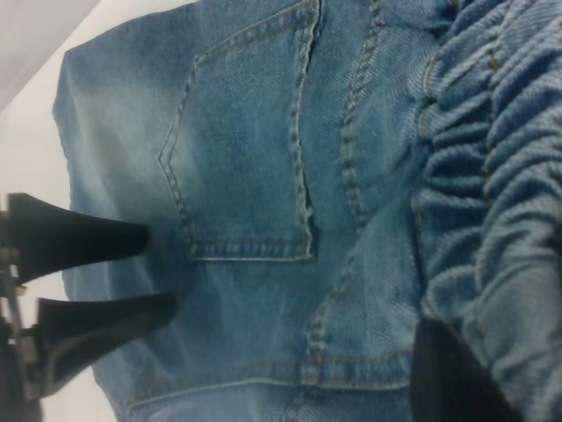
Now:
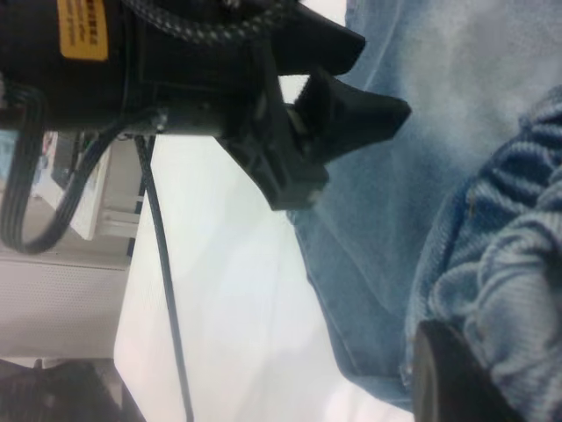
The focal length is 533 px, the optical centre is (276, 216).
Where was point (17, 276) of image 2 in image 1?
out of view
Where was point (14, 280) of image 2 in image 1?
out of view
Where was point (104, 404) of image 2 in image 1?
out of view
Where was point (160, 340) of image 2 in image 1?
out of view
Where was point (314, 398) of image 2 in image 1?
out of view
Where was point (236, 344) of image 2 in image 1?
out of view
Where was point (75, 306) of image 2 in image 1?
out of view
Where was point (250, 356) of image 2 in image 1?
out of view
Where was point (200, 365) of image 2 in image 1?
out of view
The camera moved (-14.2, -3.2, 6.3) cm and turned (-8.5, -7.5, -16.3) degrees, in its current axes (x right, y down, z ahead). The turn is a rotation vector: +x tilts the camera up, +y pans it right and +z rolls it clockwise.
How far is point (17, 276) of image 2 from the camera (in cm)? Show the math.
In image 1: out of view, so can't triangulate
Depth ~ 302.7 cm
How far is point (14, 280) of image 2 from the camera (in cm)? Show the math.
In image 1: out of view, so can't triangulate
Depth ~ 302.1 cm
